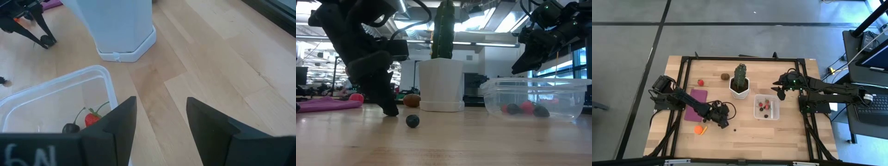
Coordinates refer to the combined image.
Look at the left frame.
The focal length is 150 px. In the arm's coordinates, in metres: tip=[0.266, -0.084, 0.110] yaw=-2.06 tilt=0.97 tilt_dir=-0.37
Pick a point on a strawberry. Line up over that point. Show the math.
Strawberry: at (92, 116)
Going straight down, the gripper lands at: (170, 144)
Offset right in the picture ≈ -0.111 m
Offset up in the picture ≈ 0.041 m
Picture right, in the arm's axes = (cos(yaw), sin(yaw)) = (cos(-2.06), sin(-2.06)) = (-0.470, -0.883)
Picture up, in the arm's axes = (-sin(yaw), cos(yaw)) = (0.883, -0.470)
Move = offset right × picture right + offset up × picture up = -0.111 × (-0.470, -0.883) + 0.041 × (0.883, -0.470) = (0.088, 0.079) m
New position = tip + move = (0.266, -0.084) + (0.088, 0.079) = (0.354, -0.005) m
Distance to move = √(0.088² + 0.079²) = 0.118 m
Lined up already (within 0.02 m)? 0.118 ≥ 0.02, so no
